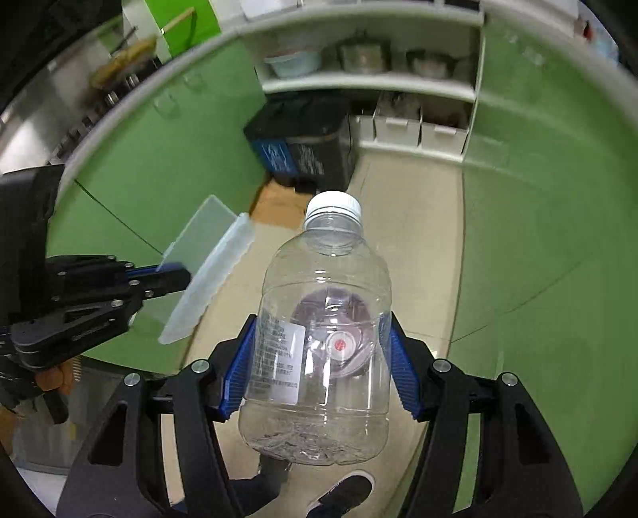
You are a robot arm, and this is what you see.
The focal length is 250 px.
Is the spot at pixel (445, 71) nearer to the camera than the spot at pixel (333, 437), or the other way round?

the spot at pixel (333, 437)

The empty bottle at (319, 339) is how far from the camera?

approx. 0.079 m

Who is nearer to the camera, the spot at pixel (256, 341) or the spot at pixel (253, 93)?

the spot at pixel (256, 341)

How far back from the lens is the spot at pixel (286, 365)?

approx. 0.077 m

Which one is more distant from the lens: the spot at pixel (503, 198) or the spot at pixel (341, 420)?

the spot at pixel (503, 198)

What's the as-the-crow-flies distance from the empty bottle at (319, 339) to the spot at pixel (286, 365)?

approx. 0.015 m

